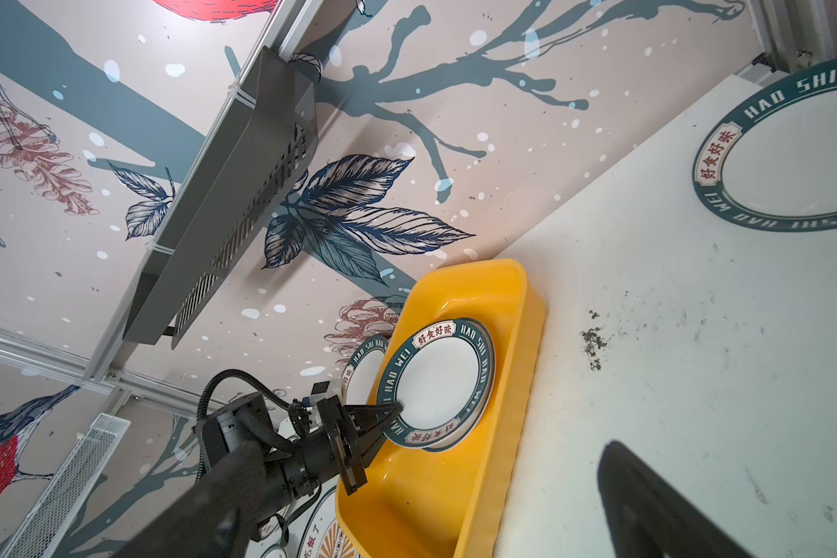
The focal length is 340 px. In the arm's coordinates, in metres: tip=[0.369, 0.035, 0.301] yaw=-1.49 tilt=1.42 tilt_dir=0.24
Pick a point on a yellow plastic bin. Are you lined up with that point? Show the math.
Yellow plastic bin: at (494, 470)
Going straight down, the gripper lands: below the picture
Gap right in the picture ≈ -0.144 m
Gap up in the picture ≈ 0.097 m
Picture right, in the arm's axes = (cos(yaw), sin(yaw)) = (cos(-1.49), sin(-1.49)) = (0.081, -0.997)
Picture up, in the arm's axes = (-sin(yaw), cos(yaw)) = (0.997, 0.081)
Move = gap right * picture right + gap up * picture up = -0.144 * (0.081, -0.997) + 0.097 * (0.997, 0.081) = (0.085, 0.151) m
Goal = tip + move = (0.369, 0.035) + (0.085, 0.151) = (0.454, 0.186) m
Length of the move = sqrt(0.085^2 + 0.151^2) = 0.173 m
Lined up (within 0.02 m)? 0.173 >= 0.02, so no
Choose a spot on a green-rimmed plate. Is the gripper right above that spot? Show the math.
Green-rimmed plate: at (446, 380)
Going straight down, the gripper lands: below the picture
Gap right in the picture ≈ -0.223 m
Gap up in the picture ≈ 0.238 m
Picture right, in the arm's axes = (cos(yaw), sin(yaw)) = (cos(-1.49), sin(-1.49)) = (0.081, -0.997)
Picture up, in the arm's axes = (-sin(yaw), cos(yaw)) = (0.997, 0.081)
Move = gap right * picture right + gap up * picture up = -0.223 * (0.081, -0.997) + 0.238 * (0.997, 0.081) = (0.219, 0.242) m
Goal = tip + move = (0.369, 0.035) + (0.219, 0.242) = (0.588, 0.277) m
Length of the move = sqrt(0.219^2 + 0.242^2) = 0.326 m
Lined up (within 0.02 m)? 0.326 >= 0.02, so no
